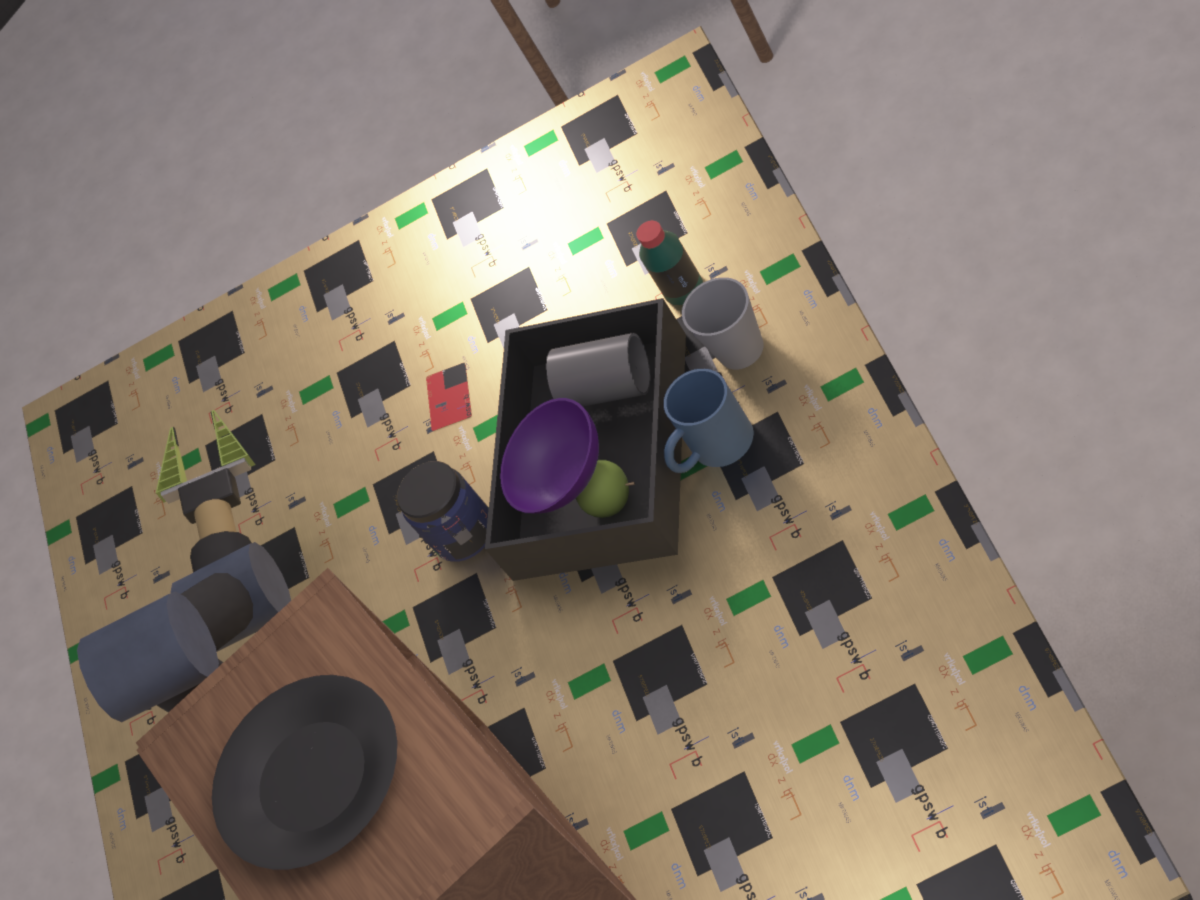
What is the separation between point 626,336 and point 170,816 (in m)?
0.75

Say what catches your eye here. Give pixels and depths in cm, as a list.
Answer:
- bottle (667, 263): 247.1 cm
- mug (706, 421): 231.4 cm

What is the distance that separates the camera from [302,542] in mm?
2568

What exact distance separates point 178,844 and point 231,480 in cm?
42.5

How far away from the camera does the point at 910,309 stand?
3.54m

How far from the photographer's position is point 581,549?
2346 mm

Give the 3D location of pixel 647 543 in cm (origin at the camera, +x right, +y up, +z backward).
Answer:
(5.2, -10.2, -232.7)

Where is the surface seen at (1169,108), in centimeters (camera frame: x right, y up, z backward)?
(94.9, 56.9, -354.7)

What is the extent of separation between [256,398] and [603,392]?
1.785ft

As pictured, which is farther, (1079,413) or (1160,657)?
(1079,413)

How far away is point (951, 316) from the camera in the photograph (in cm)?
349.6

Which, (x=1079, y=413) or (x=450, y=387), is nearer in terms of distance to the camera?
(x=450, y=387)

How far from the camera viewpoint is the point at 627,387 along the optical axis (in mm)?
2402

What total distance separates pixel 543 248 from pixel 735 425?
45.1cm

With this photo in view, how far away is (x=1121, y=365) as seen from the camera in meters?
3.32

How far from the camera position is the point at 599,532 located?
2313 mm

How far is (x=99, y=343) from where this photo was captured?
427.7 centimetres

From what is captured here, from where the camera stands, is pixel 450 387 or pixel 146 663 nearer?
pixel 146 663
